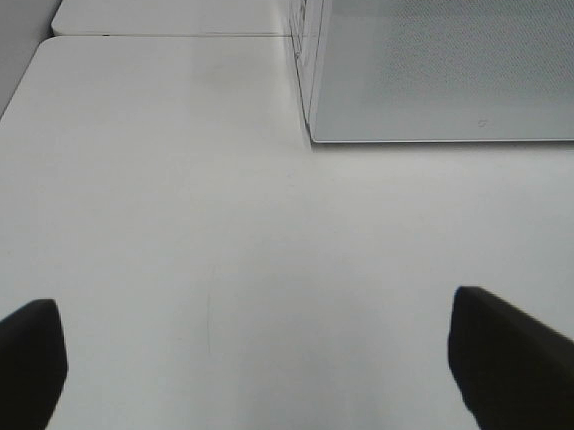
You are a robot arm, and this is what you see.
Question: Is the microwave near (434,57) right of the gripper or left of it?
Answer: My answer: right.

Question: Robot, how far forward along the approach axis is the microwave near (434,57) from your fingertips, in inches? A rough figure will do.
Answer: The microwave near (434,57) is 14 in ahead.

